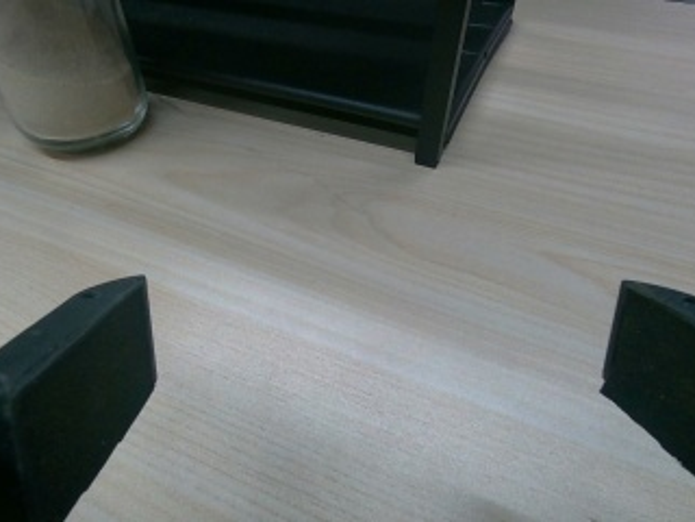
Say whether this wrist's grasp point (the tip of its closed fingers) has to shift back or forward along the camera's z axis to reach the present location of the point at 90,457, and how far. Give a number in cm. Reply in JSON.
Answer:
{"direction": "back", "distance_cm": 4.3}

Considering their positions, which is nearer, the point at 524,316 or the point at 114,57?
the point at 524,316

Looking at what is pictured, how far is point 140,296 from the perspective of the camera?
84 mm

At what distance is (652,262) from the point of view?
0.802 ft

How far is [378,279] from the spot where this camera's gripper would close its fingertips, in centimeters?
12.3

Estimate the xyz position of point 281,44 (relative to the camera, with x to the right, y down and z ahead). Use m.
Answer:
(-0.051, -0.167, 0.362)

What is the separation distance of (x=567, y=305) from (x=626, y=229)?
0.235ft

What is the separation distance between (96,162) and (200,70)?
0.10m

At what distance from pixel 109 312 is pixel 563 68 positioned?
42.0 centimetres

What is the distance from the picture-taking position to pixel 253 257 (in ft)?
0.80

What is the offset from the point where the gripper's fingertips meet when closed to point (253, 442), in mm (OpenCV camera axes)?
(-42, 62, 64)

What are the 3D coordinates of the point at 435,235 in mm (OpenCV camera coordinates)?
(47, -13, 257)

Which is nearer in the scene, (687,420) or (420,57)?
(687,420)

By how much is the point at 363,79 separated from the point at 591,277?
0.629ft

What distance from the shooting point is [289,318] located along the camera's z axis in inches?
8.56

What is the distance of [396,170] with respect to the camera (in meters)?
0.30

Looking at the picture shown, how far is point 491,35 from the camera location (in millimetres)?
375

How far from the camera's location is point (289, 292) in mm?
228

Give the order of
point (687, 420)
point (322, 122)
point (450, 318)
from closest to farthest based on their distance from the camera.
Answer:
point (687, 420) → point (450, 318) → point (322, 122)

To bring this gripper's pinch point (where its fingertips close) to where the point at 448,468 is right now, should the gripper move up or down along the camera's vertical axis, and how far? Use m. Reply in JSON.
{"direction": "down", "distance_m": 0.069}

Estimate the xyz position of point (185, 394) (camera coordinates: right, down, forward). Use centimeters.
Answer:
(-6.6, 5.4, 18.9)

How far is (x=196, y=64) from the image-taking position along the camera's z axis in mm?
339

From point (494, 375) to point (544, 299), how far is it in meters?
0.05

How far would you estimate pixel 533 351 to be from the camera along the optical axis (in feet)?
0.68

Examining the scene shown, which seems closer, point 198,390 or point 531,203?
point 198,390

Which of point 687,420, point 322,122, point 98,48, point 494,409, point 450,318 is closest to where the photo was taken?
point 687,420

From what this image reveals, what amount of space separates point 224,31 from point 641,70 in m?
0.34
